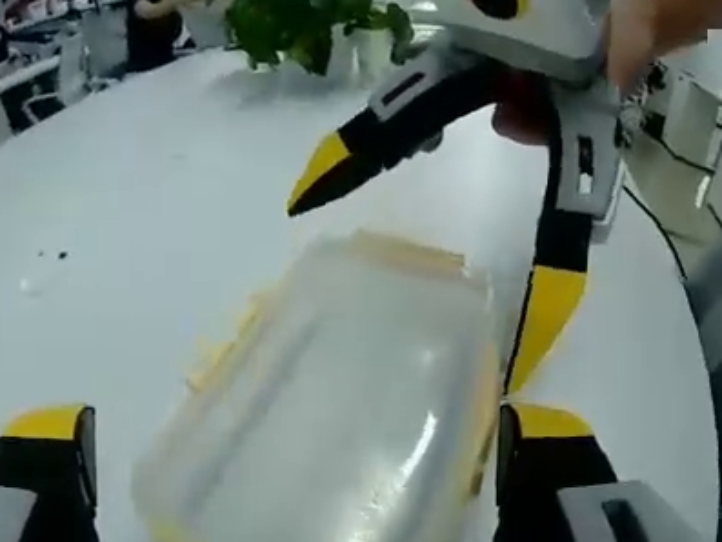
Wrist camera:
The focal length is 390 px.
Can you estimate how far point (117, 346) is from point (31, 451), in meters?
=> about 0.195 m
Need depth of point (117, 346) from the camera. [meters]
=> about 0.228 m
Report the depth value at point (51, 235). [meters]
=> about 0.317 m
How far is point (361, 57) from me, looking through this camera, in meters?
=> about 0.648 m
0.082 m: is point (335, 493) farther than that from the camera? Answer yes or no.
=> yes
point (593, 381) further from lens than point (44, 55)
Answer yes or no.
=> no
How far from point (361, 57) is point (51, 235), in meters?
=> about 0.602 m
I need the actual distance from point (44, 55) to point (593, 381), not the on-screen one. [meters]
=> about 5.663 m
